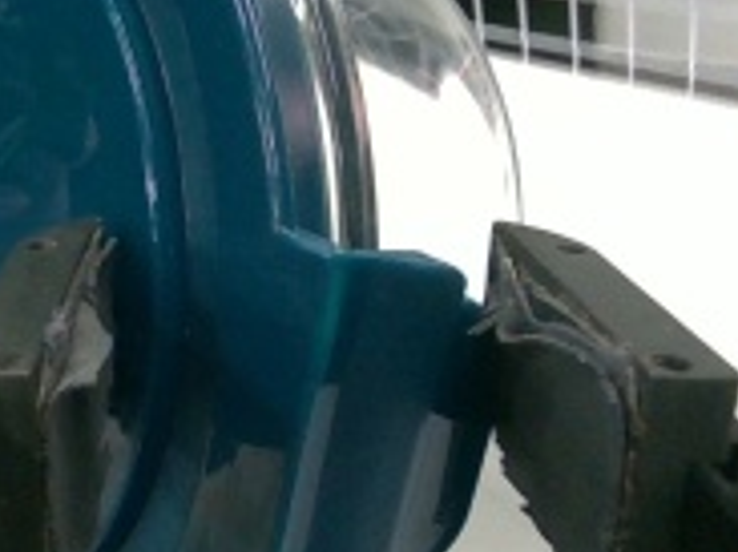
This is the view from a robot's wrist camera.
<question>what depth is point 276,6 at
(Unit: centimeters) Reply in plain English.</question>
<answer>Looking through the camera, point 276,6 is about 8.9 centimetres away.</answer>
<question>How far does point 489,541 lie from the point of view of this shot (centimeters)? Reply in plain English.</question>
<answer>From the viewpoint of this photo, point 489,541 is 43.8 centimetres away.</answer>
<question>Tell me the distance from the camera to point 38,372. (Unit: centimeters) Reply in plain English.</question>
<answer>From where the picture was taken, point 38,372 is about 6.4 centimetres away.</answer>
<question>distance camera point 292,38
(Unit: centimeters) Reply in plain English.</question>
<answer>From where the picture was taken, point 292,38 is about 8.9 centimetres away.</answer>
<question>Camera-to-point 296,118 range (centimeters)? Reply in plain English.</question>
<answer>Seen from the camera, point 296,118 lies at a depth of 8.7 centimetres.</answer>
<question>Taking depth into account, what's the distance between point 570,457 and point 296,118 (centimeters)? Reply in plain English.</question>
<answer>Going straight from point 570,457 to point 296,118 covers 4.1 centimetres.</answer>
<question>Camera distance of point 155,187 (centimeters)? Reply in plain English.</question>
<answer>In camera coordinates, point 155,187 has a depth of 9.3 centimetres.</answer>
<question>what is distance of point 570,457 to the camera
(Unit: centimeters) Reply in plain English.</question>
<answer>The distance between the lens and point 570,457 is 8.3 centimetres.</answer>
